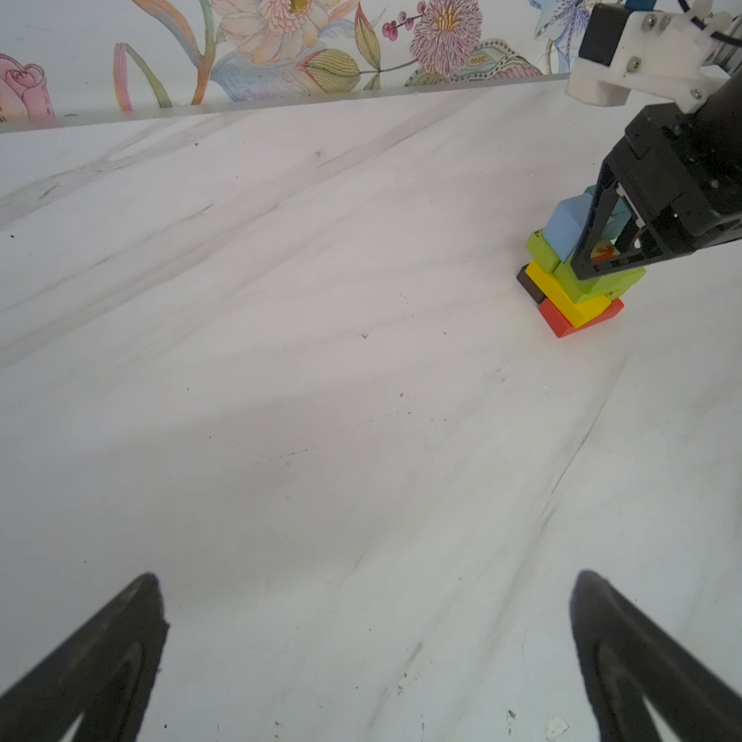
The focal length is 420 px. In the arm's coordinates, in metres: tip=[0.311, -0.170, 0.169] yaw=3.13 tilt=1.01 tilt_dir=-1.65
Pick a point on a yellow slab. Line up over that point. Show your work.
Yellow slab: at (558, 295)
Where the gripper would land: (337, 616)
Offset right in the image ≈ 0.165 m
Offset up in the image ≈ 0.200 m
Image right, in the arm's axes = (cos(yaw), sin(yaw)) = (cos(3.13), sin(3.13)) = (-1.000, 0.012)
Image up, in the arm's axes = (-sin(yaw), cos(yaw)) = (-0.012, -1.000)
Move = offset right × image right + offset up × image up = 0.165 × (-1.000, 0.012) + 0.200 × (-0.012, -1.000) = (-0.167, -0.198) m
New position = tip + move = (0.311, -0.170) + (-0.167, -0.198) = (0.144, -0.368) m
Distance to move = √((-0.167)² + (-0.198)²) = 0.259 m
Already lined up (within 0.02 m)? 0.259 ≥ 0.02, so no
